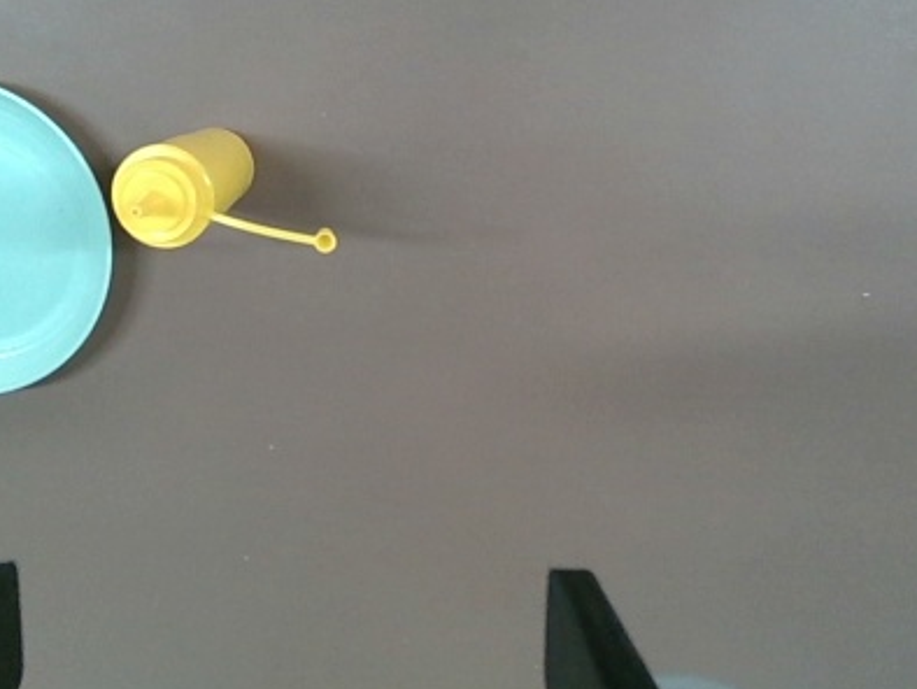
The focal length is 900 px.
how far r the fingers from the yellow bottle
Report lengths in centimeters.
26.3 centimetres

